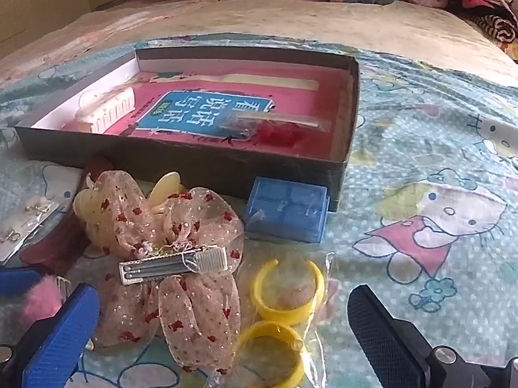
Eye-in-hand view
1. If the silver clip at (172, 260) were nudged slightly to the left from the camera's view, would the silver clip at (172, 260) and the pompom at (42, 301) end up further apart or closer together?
closer together
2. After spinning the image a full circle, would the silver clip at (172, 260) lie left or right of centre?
left
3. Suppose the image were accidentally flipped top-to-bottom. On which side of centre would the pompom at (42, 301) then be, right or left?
left
